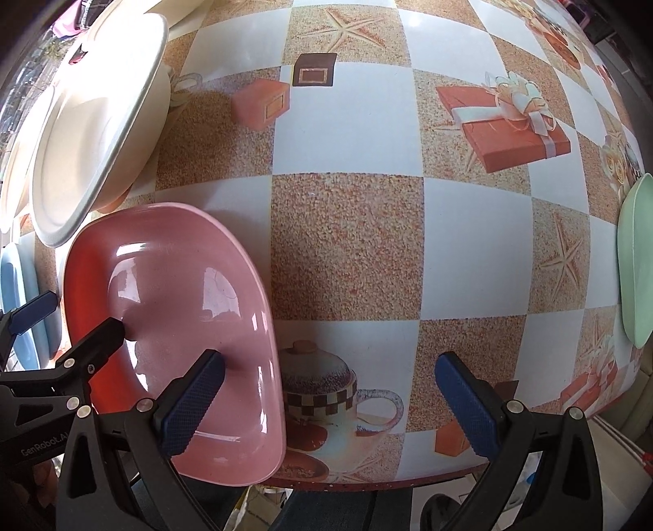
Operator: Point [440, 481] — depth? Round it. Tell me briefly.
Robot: Point [440, 481] has a depth from the camera of 11 cm.
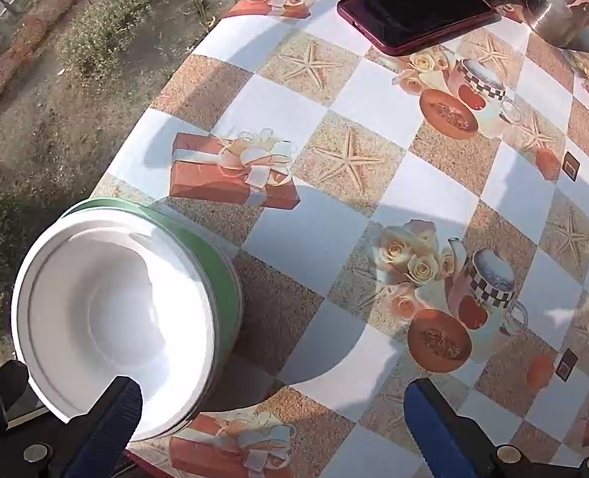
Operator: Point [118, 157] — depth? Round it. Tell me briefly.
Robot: Point [118, 157] has a depth from the camera of 19 cm.
